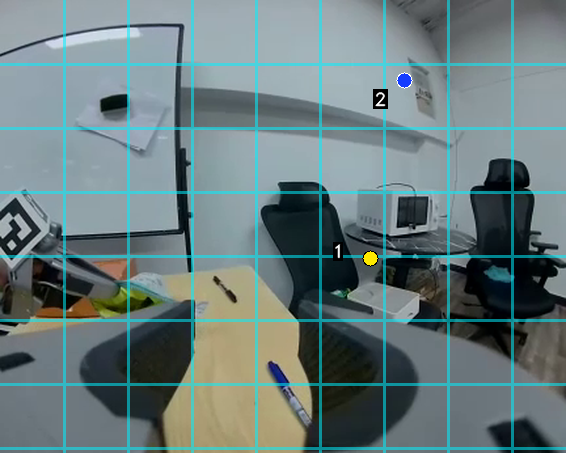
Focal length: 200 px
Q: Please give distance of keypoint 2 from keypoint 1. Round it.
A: Looks like 154 centimetres.
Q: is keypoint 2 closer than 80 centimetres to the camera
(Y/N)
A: N
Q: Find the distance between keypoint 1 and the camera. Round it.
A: Its depth is about 162 centimetres.
